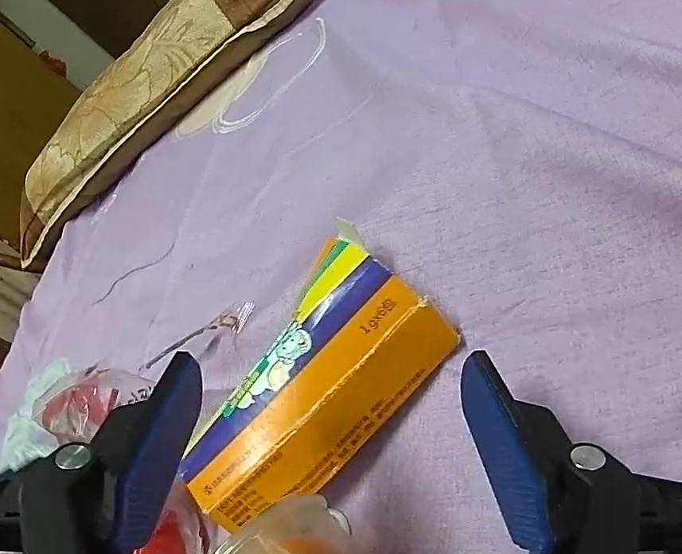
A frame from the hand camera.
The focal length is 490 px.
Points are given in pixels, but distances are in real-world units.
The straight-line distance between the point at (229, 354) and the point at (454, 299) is 122 mm.
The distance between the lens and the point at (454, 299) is 174 mm.
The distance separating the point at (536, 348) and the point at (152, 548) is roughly 166 mm.
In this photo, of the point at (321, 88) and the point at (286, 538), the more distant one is the point at (321, 88).
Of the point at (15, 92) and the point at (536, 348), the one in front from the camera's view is the point at (536, 348).
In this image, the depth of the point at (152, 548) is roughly 169 mm.
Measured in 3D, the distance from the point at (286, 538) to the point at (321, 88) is 308 mm.
